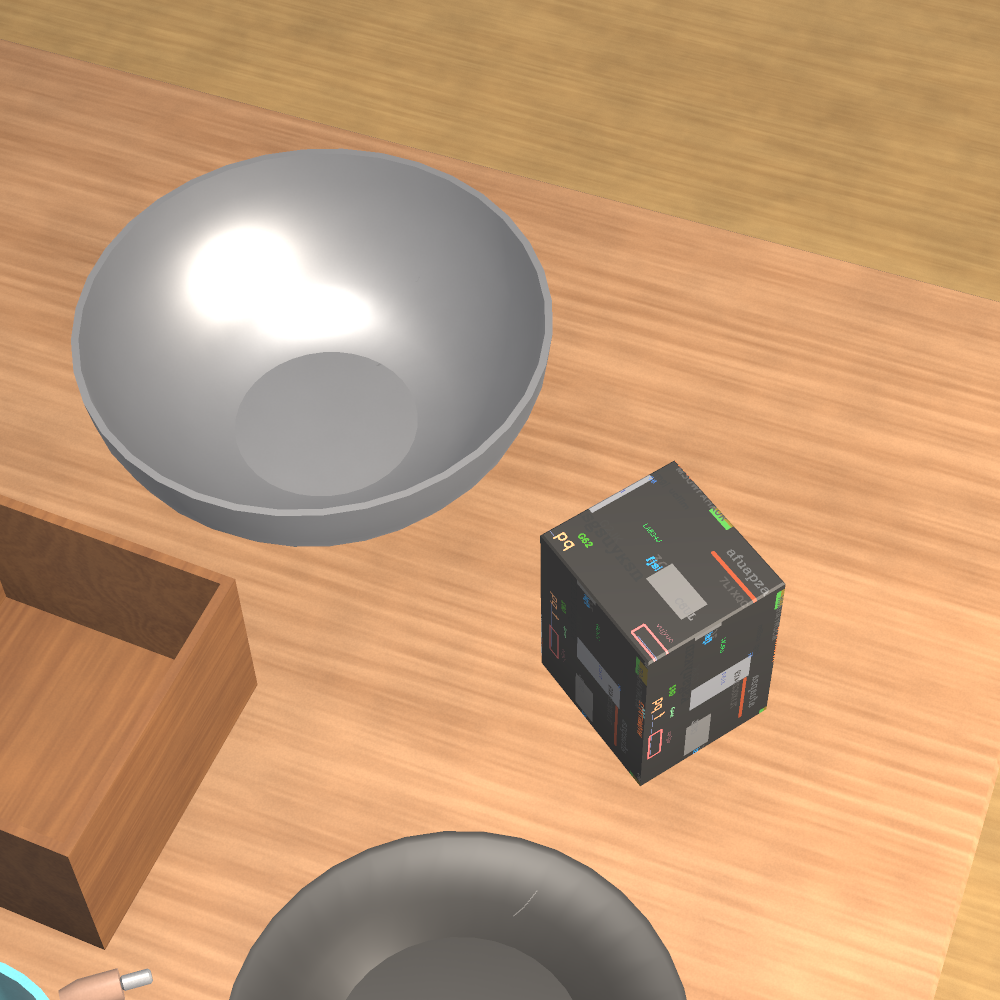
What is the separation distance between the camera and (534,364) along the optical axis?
2.878 ft

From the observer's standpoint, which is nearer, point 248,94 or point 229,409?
point 229,409

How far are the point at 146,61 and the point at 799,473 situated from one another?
1250mm

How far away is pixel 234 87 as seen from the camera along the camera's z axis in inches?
77.90

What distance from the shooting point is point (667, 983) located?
75.4 cm

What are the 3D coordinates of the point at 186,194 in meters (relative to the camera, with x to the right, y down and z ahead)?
(-0.131, -0.127, 0.910)

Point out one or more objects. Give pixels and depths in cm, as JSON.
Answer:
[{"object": "bowl", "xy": [313, 344], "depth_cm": 94.1}]

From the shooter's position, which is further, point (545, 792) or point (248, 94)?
point (248, 94)

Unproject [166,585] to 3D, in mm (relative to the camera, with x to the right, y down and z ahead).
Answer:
(-123, 32, 805)

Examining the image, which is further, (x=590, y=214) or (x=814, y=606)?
(x=590, y=214)

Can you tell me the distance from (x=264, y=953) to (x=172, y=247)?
312 mm

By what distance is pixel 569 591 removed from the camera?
781mm

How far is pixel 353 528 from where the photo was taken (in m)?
0.821

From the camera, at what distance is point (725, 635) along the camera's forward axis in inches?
30.18

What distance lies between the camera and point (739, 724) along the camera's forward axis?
83.1cm

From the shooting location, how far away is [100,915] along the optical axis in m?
0.768

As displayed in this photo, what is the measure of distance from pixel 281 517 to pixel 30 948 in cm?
18.0

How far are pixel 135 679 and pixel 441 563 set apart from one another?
0.130 meters
